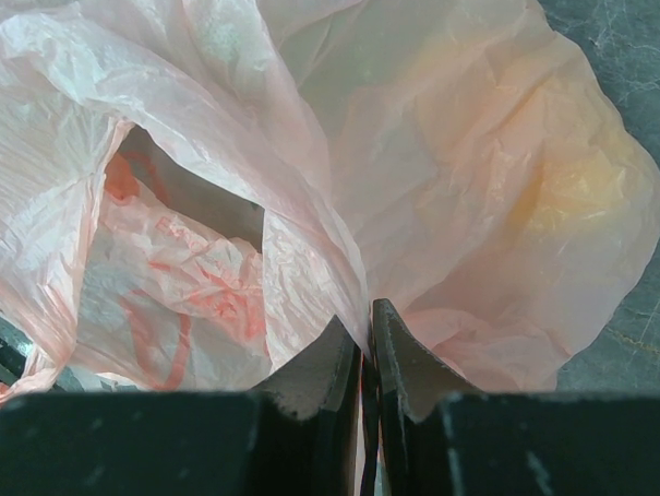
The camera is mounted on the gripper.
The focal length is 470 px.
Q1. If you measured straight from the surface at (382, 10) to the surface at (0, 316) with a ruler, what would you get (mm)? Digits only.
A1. 345

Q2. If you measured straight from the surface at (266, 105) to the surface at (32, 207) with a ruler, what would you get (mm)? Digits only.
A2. 126

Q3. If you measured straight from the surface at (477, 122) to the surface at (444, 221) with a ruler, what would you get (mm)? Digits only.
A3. 48

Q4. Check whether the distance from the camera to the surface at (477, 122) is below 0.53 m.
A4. Yes

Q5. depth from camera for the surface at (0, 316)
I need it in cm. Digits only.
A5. 36.7

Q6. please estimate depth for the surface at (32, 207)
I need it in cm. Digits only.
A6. 20.9

